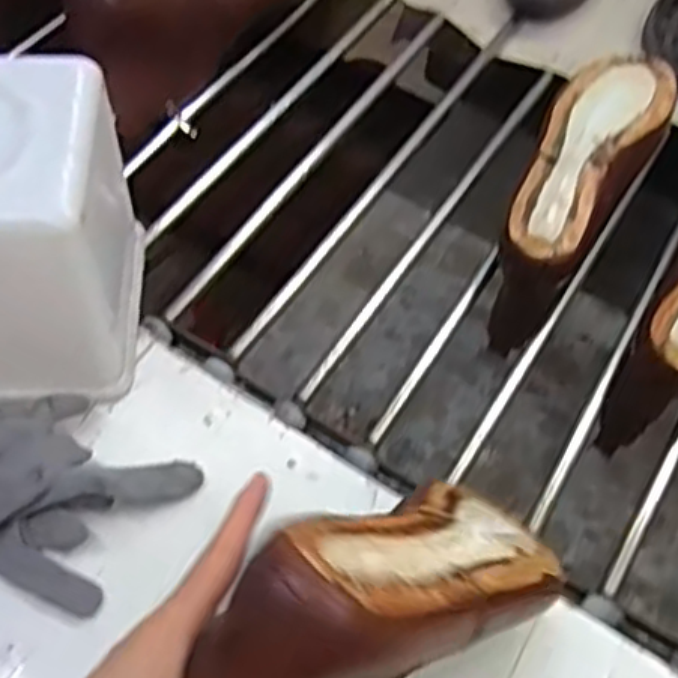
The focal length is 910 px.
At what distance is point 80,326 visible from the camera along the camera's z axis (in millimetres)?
520

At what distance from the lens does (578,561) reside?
75.2 centimetres

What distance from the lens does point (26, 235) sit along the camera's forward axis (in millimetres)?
454

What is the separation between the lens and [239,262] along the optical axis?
2.325 feet

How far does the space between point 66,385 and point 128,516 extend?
89mm

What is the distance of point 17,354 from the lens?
1.778 ft

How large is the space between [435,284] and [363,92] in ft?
0.653

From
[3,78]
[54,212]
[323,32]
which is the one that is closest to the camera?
[54,212]

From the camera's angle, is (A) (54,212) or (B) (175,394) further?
(B) (175,394)

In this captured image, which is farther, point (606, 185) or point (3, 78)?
point (606, 185)

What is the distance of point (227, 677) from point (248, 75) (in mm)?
610

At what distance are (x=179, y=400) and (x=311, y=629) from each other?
0.287 metres

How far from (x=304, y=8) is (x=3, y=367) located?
492 mm

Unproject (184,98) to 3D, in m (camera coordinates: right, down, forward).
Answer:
(-0.131, -0.203, 0.769)

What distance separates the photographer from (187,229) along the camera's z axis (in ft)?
2.368

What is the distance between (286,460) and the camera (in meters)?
0.560

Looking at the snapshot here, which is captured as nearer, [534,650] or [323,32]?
[534,650]

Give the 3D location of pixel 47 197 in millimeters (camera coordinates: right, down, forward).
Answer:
(-146, -71, 457)

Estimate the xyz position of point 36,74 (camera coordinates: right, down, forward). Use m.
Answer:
(-0.167, -0.146, 0.504)

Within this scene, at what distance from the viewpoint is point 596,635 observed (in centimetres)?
51.1

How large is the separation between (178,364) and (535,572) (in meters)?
0.275

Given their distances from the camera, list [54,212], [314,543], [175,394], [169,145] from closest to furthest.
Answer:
[314,543]
[54,212]
[175,394]
[169,145]

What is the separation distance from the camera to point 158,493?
53.3cm
